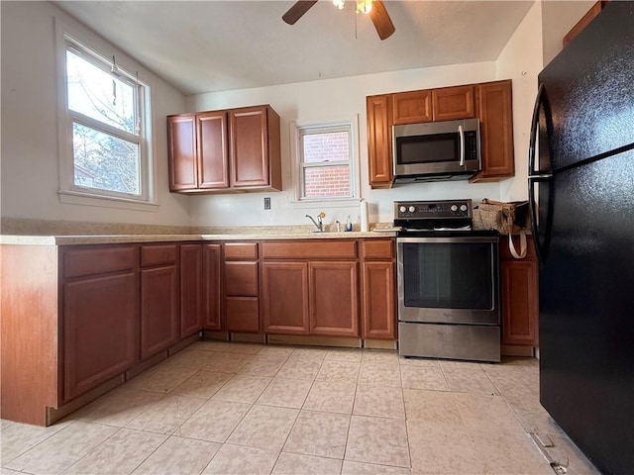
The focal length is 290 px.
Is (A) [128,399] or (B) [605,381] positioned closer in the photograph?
(B) [605,381]

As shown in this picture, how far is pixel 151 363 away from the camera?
2.06m

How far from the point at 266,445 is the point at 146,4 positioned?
272cm

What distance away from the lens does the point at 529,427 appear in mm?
1338

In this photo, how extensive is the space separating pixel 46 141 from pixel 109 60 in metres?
0.95

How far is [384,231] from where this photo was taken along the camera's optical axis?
2240 millimetres

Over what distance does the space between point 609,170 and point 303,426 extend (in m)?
1.58

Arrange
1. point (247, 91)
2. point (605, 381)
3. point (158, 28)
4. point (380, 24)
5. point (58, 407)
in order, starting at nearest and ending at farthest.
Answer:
point (605, 381) < point (58, 407) < point (380, 24) < point (158, 28) < point (247, 91)

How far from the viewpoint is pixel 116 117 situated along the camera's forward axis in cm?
247

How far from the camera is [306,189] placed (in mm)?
3062

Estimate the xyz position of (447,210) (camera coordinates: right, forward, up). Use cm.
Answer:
(115, 256, 24)

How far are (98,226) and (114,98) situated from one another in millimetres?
1134

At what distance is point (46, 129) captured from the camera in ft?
6.19

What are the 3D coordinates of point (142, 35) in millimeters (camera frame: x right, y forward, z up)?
(-1358, 2240, 1574)

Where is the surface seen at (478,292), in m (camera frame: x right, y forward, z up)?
(1.16, 2.06, -0.39)

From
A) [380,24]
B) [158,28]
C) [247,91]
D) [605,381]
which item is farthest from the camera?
[247,91]

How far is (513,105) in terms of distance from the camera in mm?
2361

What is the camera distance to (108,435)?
1336mm

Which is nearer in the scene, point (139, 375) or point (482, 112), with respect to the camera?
point (139, 375)

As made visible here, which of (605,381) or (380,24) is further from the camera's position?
(380,24)

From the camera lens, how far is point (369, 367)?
2016mm

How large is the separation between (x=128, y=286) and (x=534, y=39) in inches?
125

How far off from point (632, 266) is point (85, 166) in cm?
307
